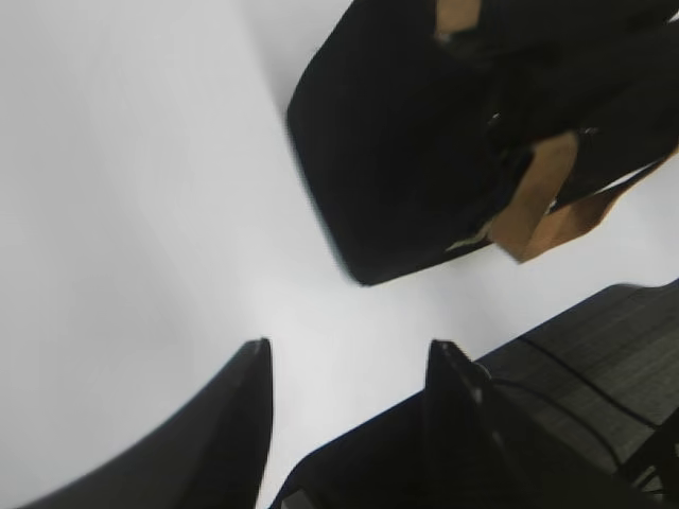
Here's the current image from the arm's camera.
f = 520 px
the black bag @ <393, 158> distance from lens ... 28.7 cm
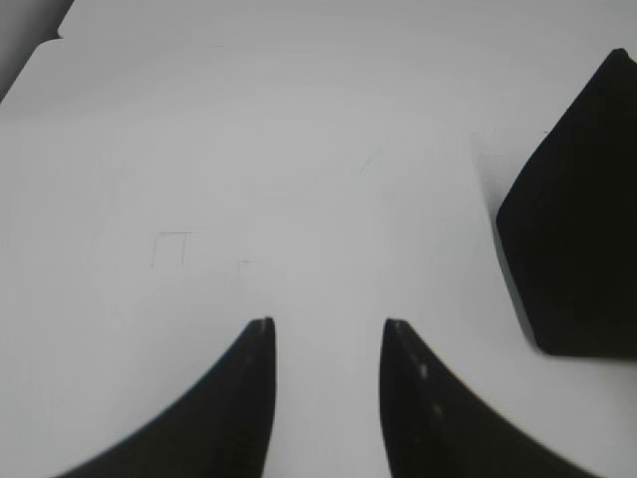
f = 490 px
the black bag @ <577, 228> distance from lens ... 26.3 cm
